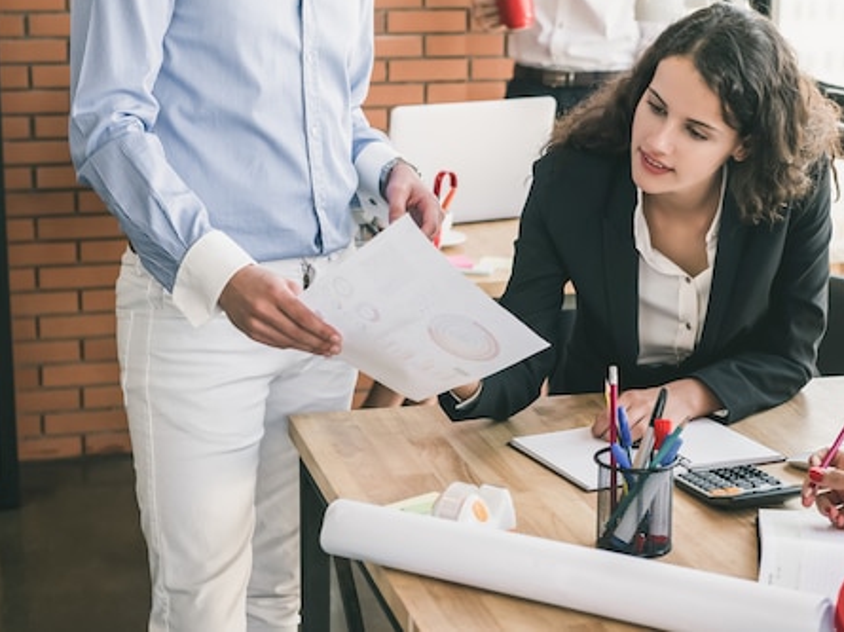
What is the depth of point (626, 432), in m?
1.71
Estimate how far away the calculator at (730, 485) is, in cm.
180.5
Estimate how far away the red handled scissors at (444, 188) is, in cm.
327.4
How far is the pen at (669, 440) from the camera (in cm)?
162.9
